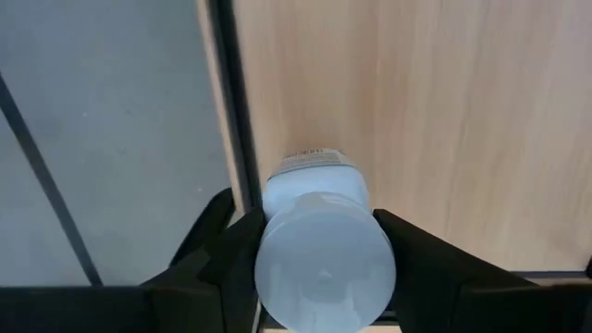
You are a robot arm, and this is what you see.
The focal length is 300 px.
Prompt: Length of the straight line joining the surface at column 314, row 77 and the white medicine bottle at column 324, row 254?
Response: 9.2 centimeters.

Prompt: Which is closer to where the photo was taken from, the white medicine bottle at column 324, row 254 or the surface at column 187, row 180?
Response: The white medicine bottle at column 324, row 254.

Prompt: Judging by depth only, is the surface at column 314, row 77 nearer to the viewer than the surface at column 38, row 248?
Response: Yes.

Prompt: camera distance: the surface at column 107, row 154 less than the surface at column 284, row 304?
Response: No.

Prompt: What distance separates the surface at column 178, row 51 from the camera?
Response: 71.7 centimeters.

